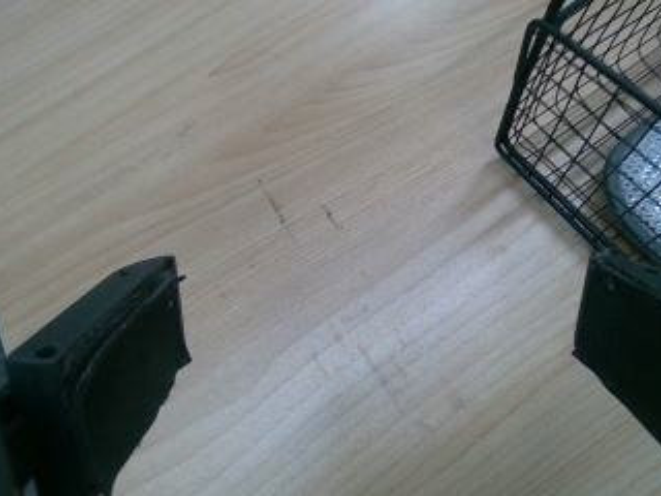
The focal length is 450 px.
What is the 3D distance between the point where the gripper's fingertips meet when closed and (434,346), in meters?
0.09

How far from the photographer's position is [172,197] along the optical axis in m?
0.24

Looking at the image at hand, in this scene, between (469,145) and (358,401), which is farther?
(469,145)

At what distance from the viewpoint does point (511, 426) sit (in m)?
0.18

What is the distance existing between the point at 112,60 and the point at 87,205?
104 mm

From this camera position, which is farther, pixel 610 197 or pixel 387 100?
pixel 387 100

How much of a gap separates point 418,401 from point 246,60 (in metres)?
0.21

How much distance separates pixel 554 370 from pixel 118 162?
243mm

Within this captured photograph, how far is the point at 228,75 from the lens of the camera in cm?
26.4

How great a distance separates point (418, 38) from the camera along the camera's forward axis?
0.25 metres

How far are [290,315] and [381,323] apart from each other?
0.135 ft

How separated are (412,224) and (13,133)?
0.816 feet

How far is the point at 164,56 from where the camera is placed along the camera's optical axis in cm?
27.8

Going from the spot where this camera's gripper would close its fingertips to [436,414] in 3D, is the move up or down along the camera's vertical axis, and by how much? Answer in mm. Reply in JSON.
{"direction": "down", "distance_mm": 60}

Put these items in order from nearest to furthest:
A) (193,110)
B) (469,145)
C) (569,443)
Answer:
1. (569,443)
2. (469,145)
3. (193,110)

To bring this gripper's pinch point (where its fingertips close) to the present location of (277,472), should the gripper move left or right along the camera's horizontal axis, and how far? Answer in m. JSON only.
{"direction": "left", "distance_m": 0.032}

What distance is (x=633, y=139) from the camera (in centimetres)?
19.2

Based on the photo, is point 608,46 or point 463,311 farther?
point 608,46

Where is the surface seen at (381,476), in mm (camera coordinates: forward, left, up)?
(177, -20, -90)

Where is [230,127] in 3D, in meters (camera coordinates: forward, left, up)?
(0.250, 0.056, 0.067)

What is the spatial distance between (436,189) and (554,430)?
0.377ft

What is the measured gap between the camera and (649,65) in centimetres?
23.0

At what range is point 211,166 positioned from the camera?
0.794 feet

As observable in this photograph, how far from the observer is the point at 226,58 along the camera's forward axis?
0.27 m

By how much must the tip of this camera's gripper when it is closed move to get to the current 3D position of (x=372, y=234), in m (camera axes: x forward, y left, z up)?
(0.100, -0.010, 0.014)

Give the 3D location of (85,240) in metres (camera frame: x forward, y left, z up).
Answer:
(0.236, 0.129, 0.004)

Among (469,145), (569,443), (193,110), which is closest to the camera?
(569,443)
